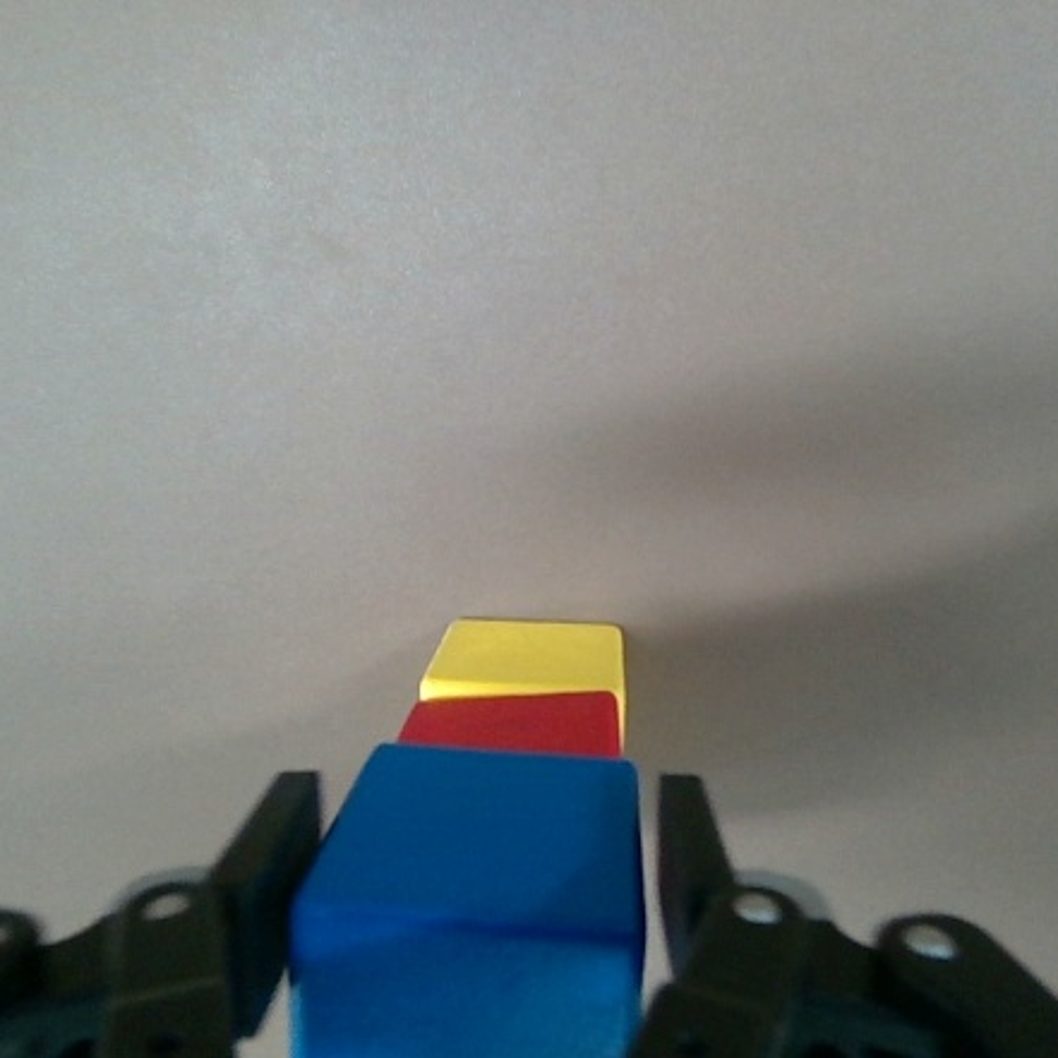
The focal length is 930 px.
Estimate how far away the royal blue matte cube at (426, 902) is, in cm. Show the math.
True span ≈ 4.7 cm
Opposite edges: (296, 902), (641, 902)
Span in pixels = 641 − 296 = 345 px
Depth = focal length × true span ÷ span in pixels = 930 × 4.7 ÷ 345 = 12.7 cm
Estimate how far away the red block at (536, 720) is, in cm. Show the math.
True span ≈ 4.8 cm
Opposite edges: (412, 713), (618, 725)
Span in pixels = √((618 − 412)² + (725 − 713)²) = 206 px
Depth = focal length × true span ÷ span in pixels = 930 × 4.8 ÷ 206 = 21.7 cm
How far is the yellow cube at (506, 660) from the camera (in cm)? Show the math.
True span ≈ 5.1 cm
Opposite edges: (436, 648), (623, 681)
Span in pixels = √((623 − 436)² + (681 − 648)²) = 190 px
Depth = focal length × true span ÷ span in pixels = 930 × 5.1 ÷ 190 = 25.0 cm
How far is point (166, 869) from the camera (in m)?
0.293
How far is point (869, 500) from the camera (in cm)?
25.8
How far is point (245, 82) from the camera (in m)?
0.247
